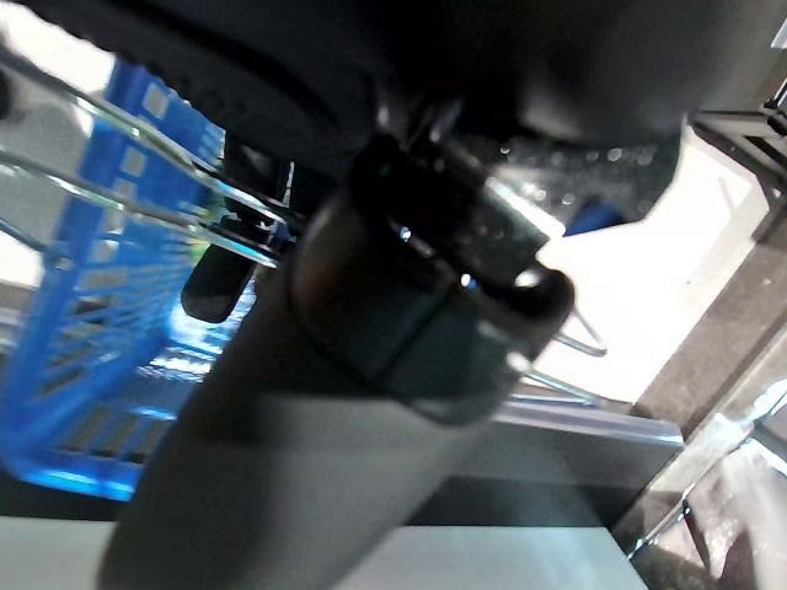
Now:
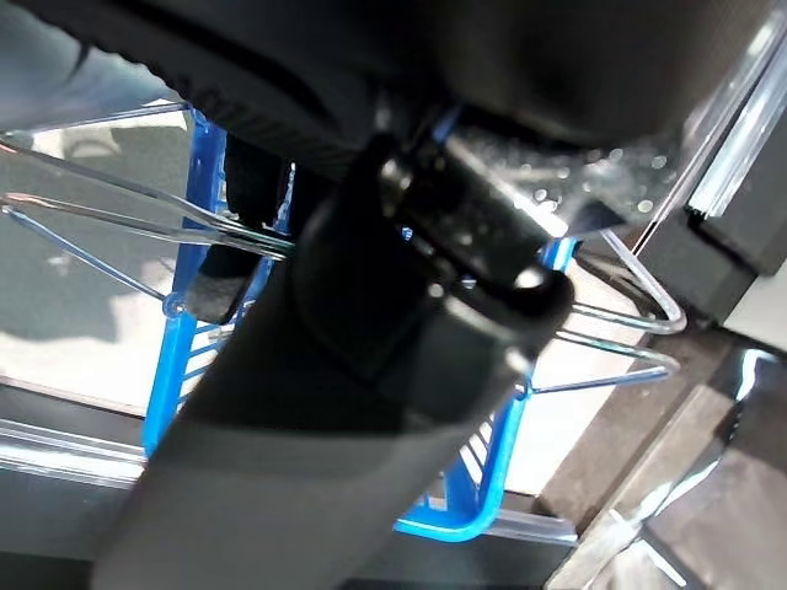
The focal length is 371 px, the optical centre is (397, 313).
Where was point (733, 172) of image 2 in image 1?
out of view
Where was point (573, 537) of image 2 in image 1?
[679, 438]
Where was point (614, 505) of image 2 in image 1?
[726, 405]
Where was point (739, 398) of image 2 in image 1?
out of view
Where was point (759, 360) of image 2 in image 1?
out of view
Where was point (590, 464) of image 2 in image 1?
[698, 364]
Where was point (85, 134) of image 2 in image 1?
hidden
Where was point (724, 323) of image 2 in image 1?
out of view
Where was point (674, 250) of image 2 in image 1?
out of view
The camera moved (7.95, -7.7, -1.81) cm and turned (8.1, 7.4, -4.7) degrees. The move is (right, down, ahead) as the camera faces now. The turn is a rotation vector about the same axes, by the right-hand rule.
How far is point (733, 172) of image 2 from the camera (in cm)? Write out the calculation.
Same point in image 1: out of view, so can't triangulate
Depth by eye ≈ 55.3 cm
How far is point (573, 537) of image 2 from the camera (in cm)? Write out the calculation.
Same point in image 1: (679, 438)
Lens distortion: small
With the camera's turn undone = (679, 438) rotated by (-8.1, -7.4, 4.7) degrees = (611, 507)
Disparity in x = 611 - 573 = 38 px
Pixels from centre = 611 - 397 = 214 px
Depth = (focal length × move right - pixels from centre × move ahead) / disparity = (371 × 7.95 - 214 × (-1.81)) / 38 = (2949.45 - (-387.34)) / 38 = 3336.79 / 38 = 87.8 cm
